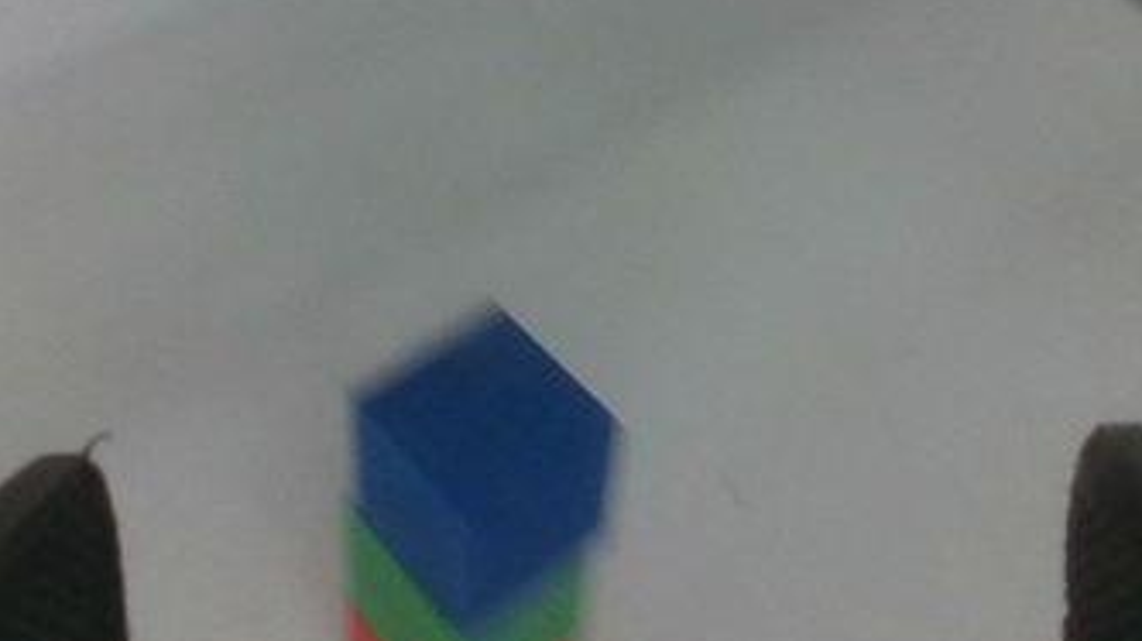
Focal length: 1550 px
(1) Can you estimate how wide the blue cube at 485,464 actually is?
1) 2 in
2) 3 in
Solution: 2)
(2) How far away does the blue cube at 485,464 sit from the point where this was shot?
1) 57 in
2) 30 in
3) 15 in
4) 8 in
Solution: 3)
